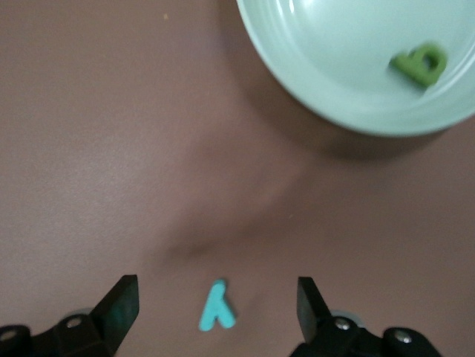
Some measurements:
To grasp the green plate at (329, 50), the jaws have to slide right.
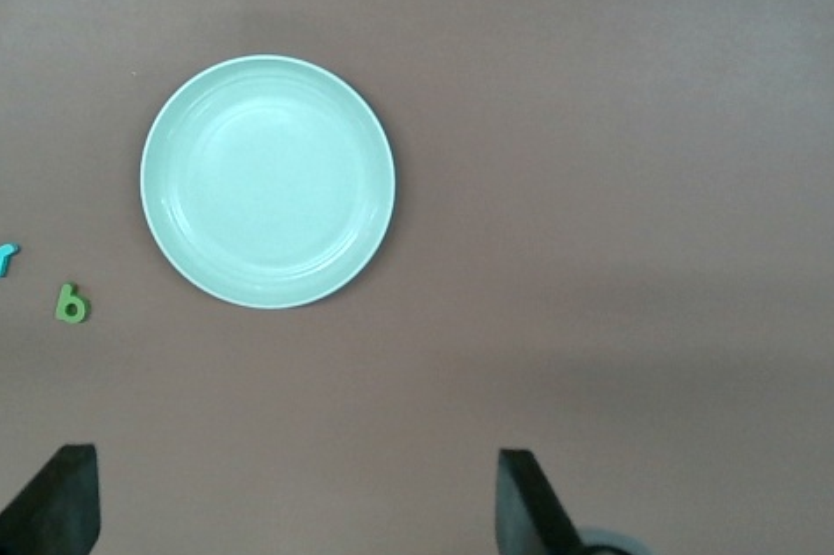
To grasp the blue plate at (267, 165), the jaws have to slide left.
